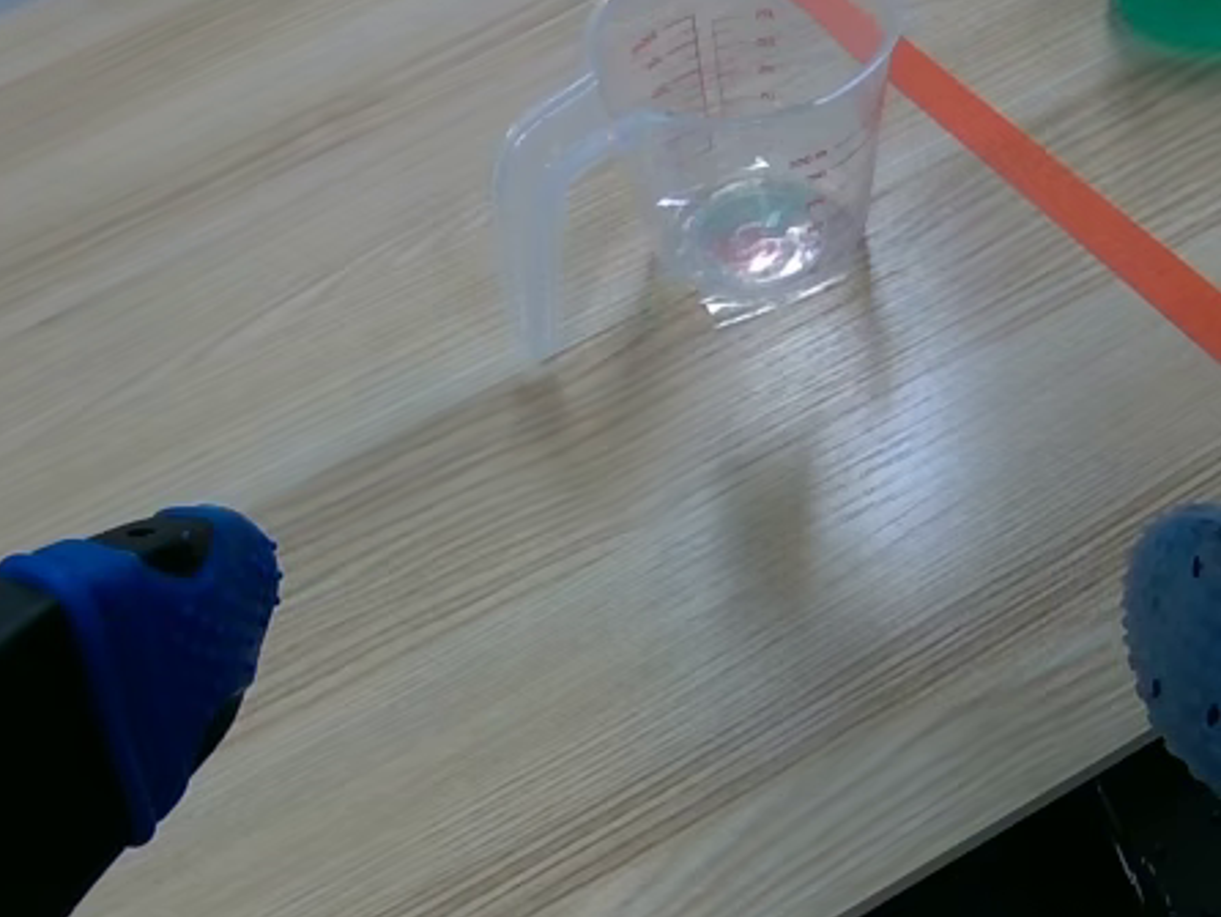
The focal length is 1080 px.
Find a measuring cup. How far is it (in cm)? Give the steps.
Position in the image: (737, 119)
Edges: (496, 177), (882, 98)
Span in pixels = sqrt((882 - 496)^2 + (177 - 98)^2) = 394 px
True span ≈ 11.2 cm
Depth = focal length * true span / span in pixels = 1080 * 11.2 / 394 = 30.7 cm
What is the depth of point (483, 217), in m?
0.411
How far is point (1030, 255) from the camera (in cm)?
35.5
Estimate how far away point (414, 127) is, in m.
0.448
